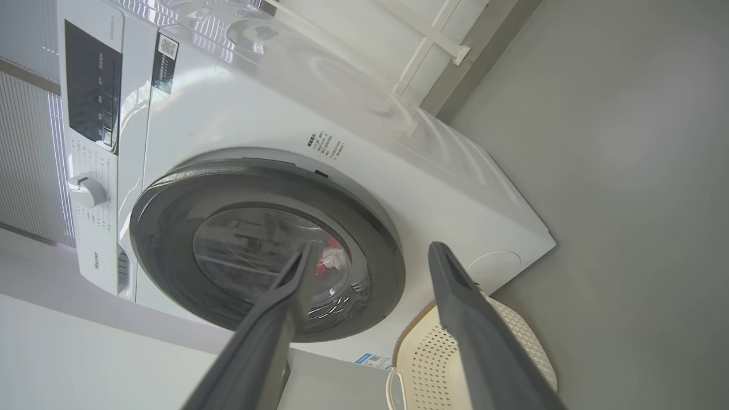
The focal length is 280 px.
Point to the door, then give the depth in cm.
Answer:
(171, 228), 44.2 cm

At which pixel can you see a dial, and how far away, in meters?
[85,191], 0.431 meters

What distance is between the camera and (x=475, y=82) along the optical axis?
1015 mm

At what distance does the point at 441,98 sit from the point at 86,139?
1.037 meters

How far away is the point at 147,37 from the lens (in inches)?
12.32

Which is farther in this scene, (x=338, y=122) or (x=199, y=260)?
(x=199, y=260)

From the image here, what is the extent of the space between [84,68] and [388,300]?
56.9cm

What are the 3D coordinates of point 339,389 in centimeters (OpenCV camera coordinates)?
(-9.1, 72.7, 106.2)

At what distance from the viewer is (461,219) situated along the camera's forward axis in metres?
0.458

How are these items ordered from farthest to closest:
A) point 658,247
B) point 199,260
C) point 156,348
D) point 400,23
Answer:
point 156,348 > point 400,23 > point 199,260 > point 658,247

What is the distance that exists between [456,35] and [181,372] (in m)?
2.042

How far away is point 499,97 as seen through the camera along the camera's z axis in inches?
34.49

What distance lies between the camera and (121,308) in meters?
1.454

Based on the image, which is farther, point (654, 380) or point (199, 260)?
point (199, 260)

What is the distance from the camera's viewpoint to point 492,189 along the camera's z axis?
52.3cm

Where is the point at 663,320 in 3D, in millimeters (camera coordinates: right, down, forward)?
(396, 157, 343)

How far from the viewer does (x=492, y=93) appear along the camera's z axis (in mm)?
920

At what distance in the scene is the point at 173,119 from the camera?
0.367 m

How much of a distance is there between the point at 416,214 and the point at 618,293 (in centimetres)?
32.3
